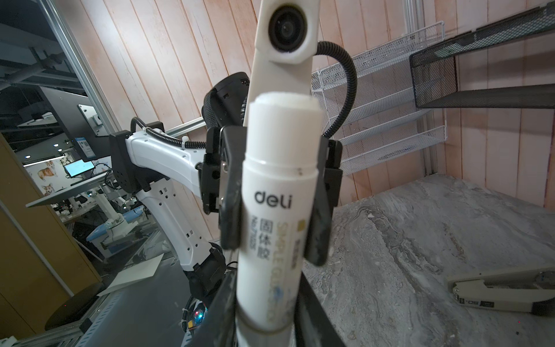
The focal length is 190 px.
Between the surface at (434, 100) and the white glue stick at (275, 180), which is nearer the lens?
the white glue stick at (275, 180)
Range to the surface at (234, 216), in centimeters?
6.0 cm
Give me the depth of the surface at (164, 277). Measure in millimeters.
684 mm
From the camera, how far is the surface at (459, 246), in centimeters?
41.8 cm
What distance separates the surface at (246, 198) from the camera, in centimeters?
6.1 cm
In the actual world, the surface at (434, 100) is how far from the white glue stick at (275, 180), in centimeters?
66.4 cm
